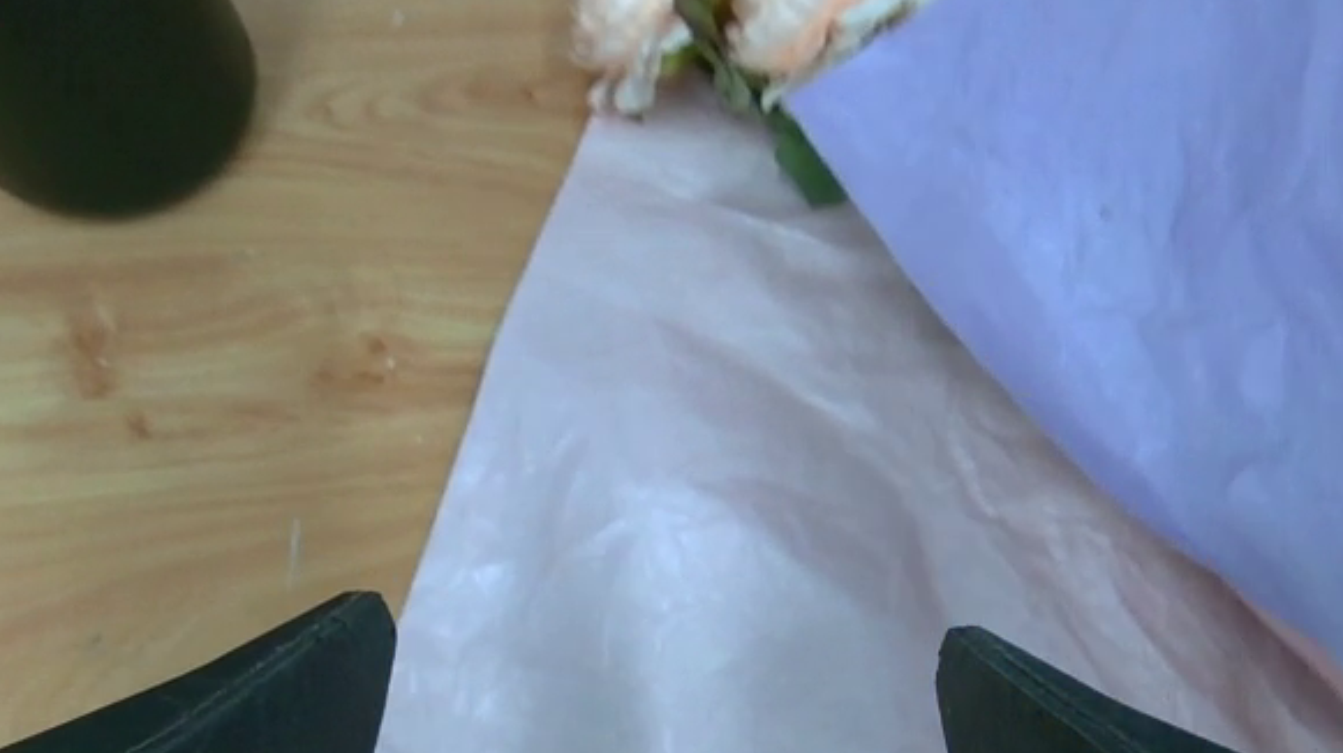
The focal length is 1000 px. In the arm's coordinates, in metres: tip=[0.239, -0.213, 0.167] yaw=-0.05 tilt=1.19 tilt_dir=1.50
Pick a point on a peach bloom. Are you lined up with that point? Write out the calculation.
Peach bloom: at (629, 33)
Going straight down, the gripper lands at: (616, 742)
Offset right in the image ≈ -0.005 m
Offset up in the image ≈ 0.216 m
Image right, in the arm's axes = (cos(yaw), sin(yaw)) = (cos(-0.05), sin(-0.05)) = (0.999, -0.050)
Image up, in the arm's axes = (-sin(yaw), cos(yaw)) = (0.050, 0.999)
Move = offset right · image right + offset up · image up = -0.005 · (0.999, -0.050) + 0.216 · (0.050, 0.999) = (0.006, 0.216) m
Goal = tip + move = (0.239, -0.213) + (0.006, 0.216) = (0.245, 0.003) m
Distance to move = √(0.006² + 0.216²) = 0.216 m
Lined up (within 0.02 m)? 0.216 ≥ 0.02, so no
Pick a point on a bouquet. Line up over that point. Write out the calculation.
Bouquet: at (752, 21)
Going straight down, the gripper lands at: (616, 742)
Offset right in the image ≈ 0.033 m
Offset up in the image ≈ 0.216 m
Image right, in the arm's axes = (cos(yaw), sin(yaw)) = (cos(-0.05), sin(-0.05)) = (0.999, -0.050)
Image up, in the arm's axes = (-sin(yaw), cos(yaw)) = (0.050, 0.999)
Move = offset right · image right + offset up · image up = 0.033 · (0.999, -0.050) + 0.216 · (0.050, 0.999) = (0.044, 0.214) m
Goal = tip + move = (0.239, -0.213) + (0.044, 0.214) = (0.283, 0.001) m
Distance to move = √(0.044² + 0.214²) = 0.218 m
Lined up before the move (within 0.02 m)? 0.218 ≥ 0.02, so no
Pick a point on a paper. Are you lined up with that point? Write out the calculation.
Paper: at (1175, 151)
Going straight down, the gripper lands at: (616, 742)
Offset right in the image ≈ 0.156 m
Offset up in the image ≈ 0.167 m
Image right, in the arm's axes = (cos(yaw), sin(yaw)) = (cos(-0.05), sin(-0.05)) = (0.999, -0.050)
Image up, in the arm's axes = (-sin(yaw), cos(yaw)) = (0.050, 0.999)
Move = offset right · image right + offset up · image up = 0.156 · (0.999, -0.050) + 0.167 · (0.050, 0.999) = (0.164, 0.159) m
Goal = tip + move = (0.239, -0.213) + (0.164, 0.159) = (0.403, -0.054) m
Distance to move = √(0.164² + 0.159²) = 0.228 m
Lined up (within 0.02 m)? 0.228 ≥ 0.02, so no
